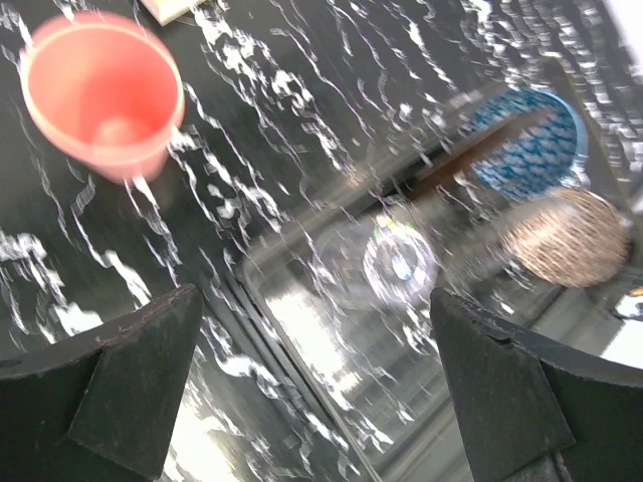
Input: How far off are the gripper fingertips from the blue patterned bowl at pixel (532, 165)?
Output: Measured at the fingertips, my distance to the blue patterned bowl is 0.381 m.
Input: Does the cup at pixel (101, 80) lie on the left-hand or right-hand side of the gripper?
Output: To bring the tool in line with the cup at pixel (101, 80), nudge it left.
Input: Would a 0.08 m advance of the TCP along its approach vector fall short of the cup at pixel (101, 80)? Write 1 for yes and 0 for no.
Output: 1
